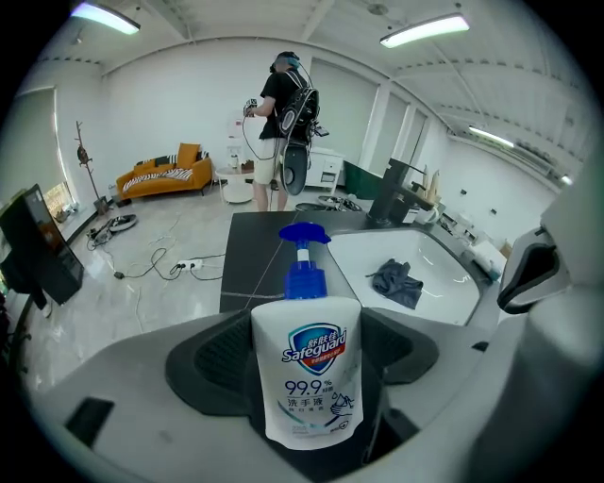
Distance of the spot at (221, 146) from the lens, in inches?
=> 80.8 inches.
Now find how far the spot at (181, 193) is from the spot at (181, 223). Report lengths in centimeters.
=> 104.4 centimeters.
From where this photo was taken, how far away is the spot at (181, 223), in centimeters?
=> 140.0 centimeters.
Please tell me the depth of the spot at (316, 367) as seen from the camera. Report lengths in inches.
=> 2.5 inches.
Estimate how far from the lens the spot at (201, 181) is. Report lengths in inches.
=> 75.2 inches.
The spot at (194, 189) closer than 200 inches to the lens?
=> Yes.
